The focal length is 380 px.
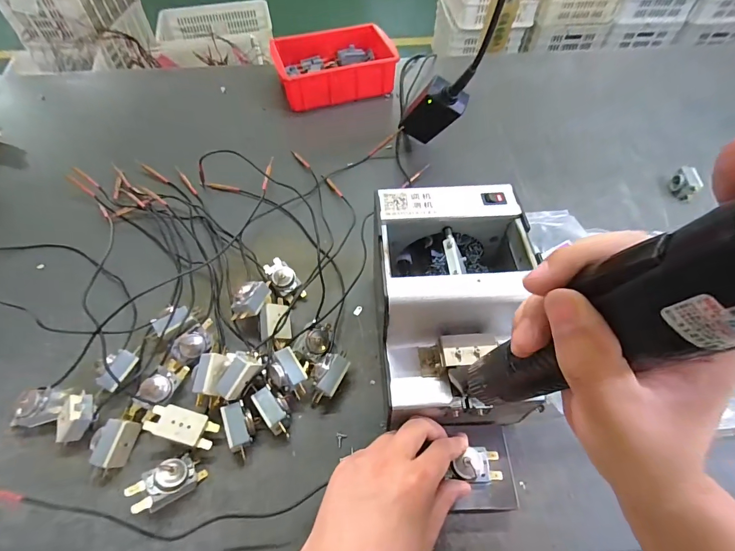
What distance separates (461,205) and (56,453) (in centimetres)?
42.7

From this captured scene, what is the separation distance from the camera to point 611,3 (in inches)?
62.26

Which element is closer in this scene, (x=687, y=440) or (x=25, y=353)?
(x=687, y=440)

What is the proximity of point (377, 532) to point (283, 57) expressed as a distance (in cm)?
72.8

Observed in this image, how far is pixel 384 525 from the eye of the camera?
9.62 inches

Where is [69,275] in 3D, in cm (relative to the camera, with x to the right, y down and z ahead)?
(-36.5, 0.0, 46.7)

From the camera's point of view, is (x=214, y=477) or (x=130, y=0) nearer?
(x=214, y=477)

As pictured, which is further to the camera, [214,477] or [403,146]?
[403,146]

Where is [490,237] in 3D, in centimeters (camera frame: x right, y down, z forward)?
(11.4, -3.5, 35.1)

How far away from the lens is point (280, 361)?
366 millimetres

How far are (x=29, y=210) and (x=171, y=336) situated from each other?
36.5 centimetres

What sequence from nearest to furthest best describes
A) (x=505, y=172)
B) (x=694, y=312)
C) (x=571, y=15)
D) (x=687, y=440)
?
1. (x=694, y=312)
2. (x=687, y=440)
3. (x=505, y=172)
4. (x=571, y=15)

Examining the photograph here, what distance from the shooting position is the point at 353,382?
15.75 inches

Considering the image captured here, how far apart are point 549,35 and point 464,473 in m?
1.97

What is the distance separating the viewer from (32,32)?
5.517ft

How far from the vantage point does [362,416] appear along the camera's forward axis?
384 millimetres

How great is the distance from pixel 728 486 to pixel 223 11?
2.40 meters

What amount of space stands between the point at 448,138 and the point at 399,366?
0.42 m

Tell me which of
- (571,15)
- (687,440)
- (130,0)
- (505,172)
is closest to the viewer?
(687,440)

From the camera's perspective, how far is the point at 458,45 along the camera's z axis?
1.70 meters

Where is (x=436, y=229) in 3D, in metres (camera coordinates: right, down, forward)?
(0.062, -0.042, 0.344)

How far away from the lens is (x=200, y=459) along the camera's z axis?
1.146 ft

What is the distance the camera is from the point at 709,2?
1542 mm
